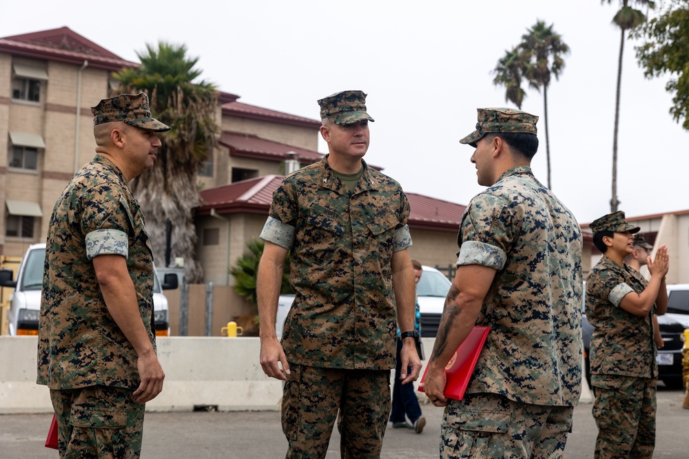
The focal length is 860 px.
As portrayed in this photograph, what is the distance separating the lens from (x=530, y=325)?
3.69 meters

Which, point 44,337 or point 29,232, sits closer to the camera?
point 44,337

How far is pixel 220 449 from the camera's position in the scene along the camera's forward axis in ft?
26.7

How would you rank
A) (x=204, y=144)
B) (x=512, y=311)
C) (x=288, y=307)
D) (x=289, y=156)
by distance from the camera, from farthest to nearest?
(x=289, y=156) → (x=204, y=144) → (x=288, y=307) → (x=512, y=311)

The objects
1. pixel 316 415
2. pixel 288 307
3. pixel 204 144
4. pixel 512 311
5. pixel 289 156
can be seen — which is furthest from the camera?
pixel 289 156

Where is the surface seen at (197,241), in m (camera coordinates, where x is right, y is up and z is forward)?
(-5.42, -0.43, 31.50)

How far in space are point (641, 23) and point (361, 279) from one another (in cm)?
2308

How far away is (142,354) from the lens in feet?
12.6

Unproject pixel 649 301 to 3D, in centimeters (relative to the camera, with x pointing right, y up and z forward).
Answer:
(222, -53, 623)

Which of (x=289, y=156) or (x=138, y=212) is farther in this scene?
(x=289, y=156)

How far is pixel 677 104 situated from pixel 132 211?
2187 centimetres

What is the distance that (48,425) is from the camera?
945cm

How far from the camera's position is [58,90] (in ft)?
116

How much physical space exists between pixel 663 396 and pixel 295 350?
37.5 ft

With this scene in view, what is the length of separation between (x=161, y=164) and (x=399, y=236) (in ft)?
86.2

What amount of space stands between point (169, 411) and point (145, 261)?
7.12m

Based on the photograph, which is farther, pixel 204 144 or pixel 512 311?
pixel 204 144

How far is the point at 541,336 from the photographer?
12.1 ft

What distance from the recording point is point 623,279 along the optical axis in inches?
256

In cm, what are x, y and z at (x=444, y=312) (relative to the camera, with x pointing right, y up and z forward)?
(44, -37, 379)

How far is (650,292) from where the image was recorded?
6.21 meters

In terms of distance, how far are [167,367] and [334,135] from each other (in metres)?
6.80

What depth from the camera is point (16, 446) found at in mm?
8008
